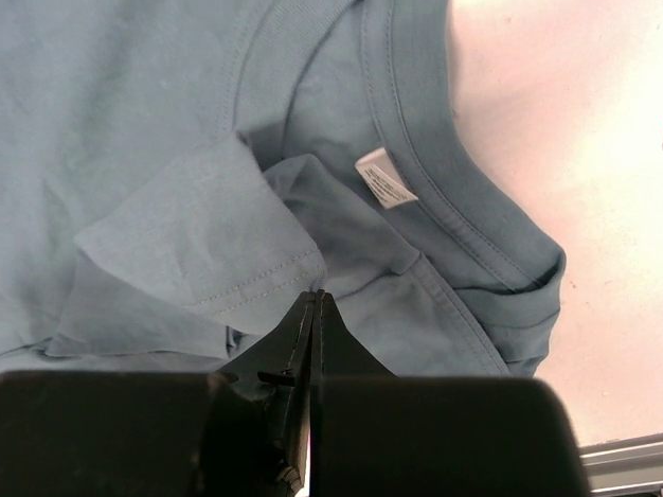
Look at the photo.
real distance the spot at (487,17) to the spot at (387,66) (cm):
4
distance between the spot at (168,13) and the spot at (168,123) (cm):
4
viewer distance to the spot at (487,17) (cm):
15
the spot at (197,308) → the spot at (316,321) length (cm):
7
